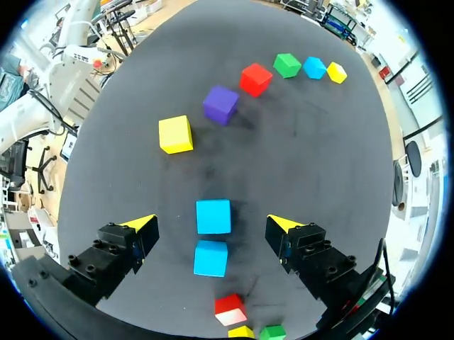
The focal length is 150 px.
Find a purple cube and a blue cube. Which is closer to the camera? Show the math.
Purple cube: at (220, 103), depth ≈ 14.8 cm
Blue cube: at (210, 260), depth ≈ 11.8 cm
Depths: 11.8 < 14.8
Closer: blue cube
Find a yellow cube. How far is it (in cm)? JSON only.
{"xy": [175, 137], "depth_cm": 14.0}
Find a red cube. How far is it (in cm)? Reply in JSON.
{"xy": [256, 77], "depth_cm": 15.8}
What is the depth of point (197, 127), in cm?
17.6
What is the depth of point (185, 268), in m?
0.143
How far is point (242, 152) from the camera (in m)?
0.170
